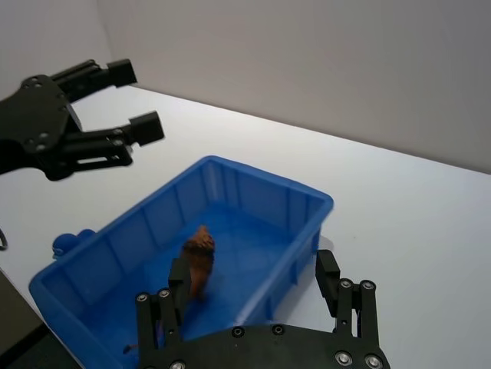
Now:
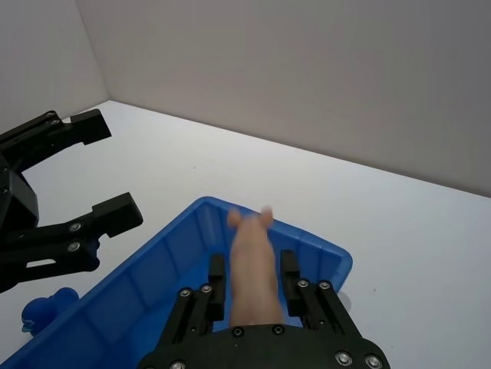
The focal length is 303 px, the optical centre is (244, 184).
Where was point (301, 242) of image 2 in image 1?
[290, 189]
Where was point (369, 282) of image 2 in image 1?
[350, 230]
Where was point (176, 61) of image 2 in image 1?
[182, 44]
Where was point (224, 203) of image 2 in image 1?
[226, 161]
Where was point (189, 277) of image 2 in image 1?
[192, 225]
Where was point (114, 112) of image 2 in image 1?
[122, 93]
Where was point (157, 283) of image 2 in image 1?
[166, 226]
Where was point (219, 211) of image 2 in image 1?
[221, 168]
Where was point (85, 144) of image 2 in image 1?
[116, 87]
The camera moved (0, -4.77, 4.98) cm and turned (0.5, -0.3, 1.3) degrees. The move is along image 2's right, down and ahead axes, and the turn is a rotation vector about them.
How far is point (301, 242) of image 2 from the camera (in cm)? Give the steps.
In image 1: (290, 189)
Lens distortion: small
Corrected for the turn = (290, 189) rotated by (-0.5, 0.3, -1.3) degrees = (292, 191)
Shift in y = 191 - 242 = -51 px
Pixels from centre = 191 - 184 = 7 px
Depth = (focal length * move down - pixels from centre * move ahead) / shift = (303 * (-4.77) - 7 * 4.98) / (-51) = (-1445.31 - 34.86) / (-51) = -1480.17 / (-51) = 29.0 cm
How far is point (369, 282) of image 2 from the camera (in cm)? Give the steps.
In image 1: (350, 230)
Lens distortion: small
Corrected for the turn = (350, 230) rotated by (-0.5, 0.3, -1.3) degrees = (353, 230)
Shift in y = 230 - 282 = -52 px
Pixels from centre = 230 - 184 = 46 px
Depth = (focal length * move down - pixels from centre * move ahead) / shift = (303 * (-4.77) - 46 * 4.98) / (-52) = (-1445.31 - 229.08) / (-52) = -1674.39 / (-52) = 32.2 cm
